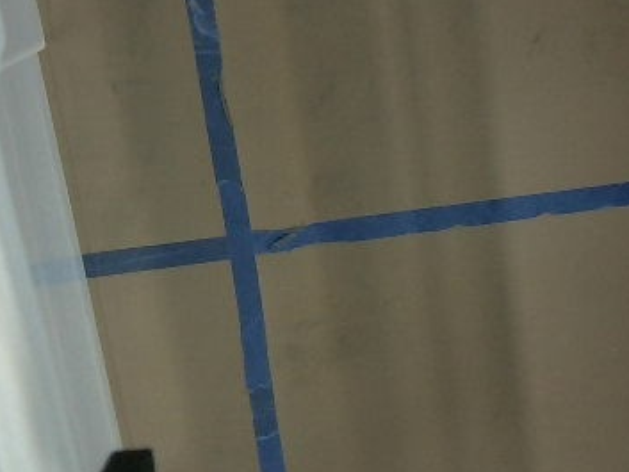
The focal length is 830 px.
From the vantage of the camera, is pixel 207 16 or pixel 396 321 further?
pixel 396 321

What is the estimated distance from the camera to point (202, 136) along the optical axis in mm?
315

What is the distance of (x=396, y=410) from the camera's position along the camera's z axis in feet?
1.163

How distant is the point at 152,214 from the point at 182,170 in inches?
0.84

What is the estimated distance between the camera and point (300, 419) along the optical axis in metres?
0.353

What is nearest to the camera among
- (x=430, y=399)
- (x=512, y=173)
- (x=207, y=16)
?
(x=207, y=16)

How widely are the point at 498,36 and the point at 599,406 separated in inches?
6.51

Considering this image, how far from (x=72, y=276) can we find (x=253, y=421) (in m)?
0.095

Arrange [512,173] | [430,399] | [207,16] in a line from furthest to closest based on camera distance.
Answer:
1. [430,399]
2. [512,173]
3. [207,16]

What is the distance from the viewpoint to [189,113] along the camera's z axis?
31.2 centimetres

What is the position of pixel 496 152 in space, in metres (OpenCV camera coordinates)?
(0.071, -0.033, 0.322)

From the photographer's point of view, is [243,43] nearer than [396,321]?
Yes

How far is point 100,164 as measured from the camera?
1.038 ft

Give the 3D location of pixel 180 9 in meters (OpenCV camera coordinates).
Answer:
(-0.049, -0.083, 0.300)

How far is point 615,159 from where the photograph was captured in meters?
0.325

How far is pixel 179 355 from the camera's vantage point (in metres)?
0.342

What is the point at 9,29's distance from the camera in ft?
0.974

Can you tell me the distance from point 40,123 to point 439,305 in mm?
171

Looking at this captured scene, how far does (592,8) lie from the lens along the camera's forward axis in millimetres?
306

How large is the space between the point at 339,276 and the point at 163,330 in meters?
0.074

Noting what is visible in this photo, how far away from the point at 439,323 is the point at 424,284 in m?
0.018

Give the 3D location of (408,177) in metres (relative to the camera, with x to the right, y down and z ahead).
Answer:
(0.037, -0.023, 0.323)
